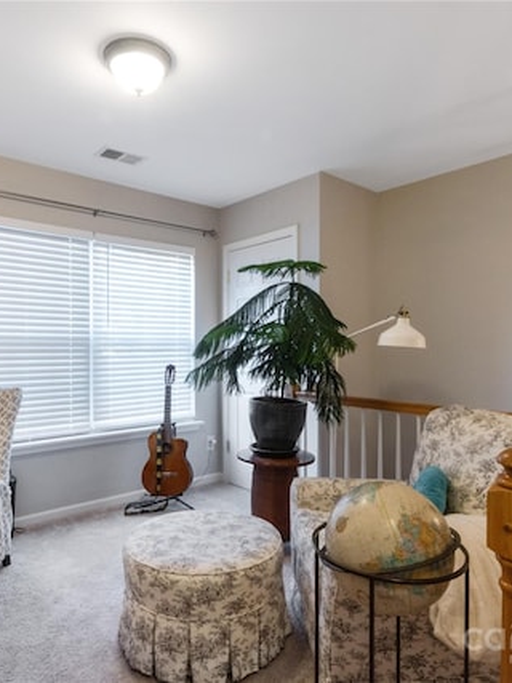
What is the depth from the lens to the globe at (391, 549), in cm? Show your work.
Opposite edges: (388, 479), (388, 613)
Actual size across the view ~ 28.1 cm
Size in pixels = 613 - 479 = 134 px
Focal length ~ 440 px
Depth = focal length * actual size / size in pixels = 440 * 28.1 / 134 = 92.3 cm
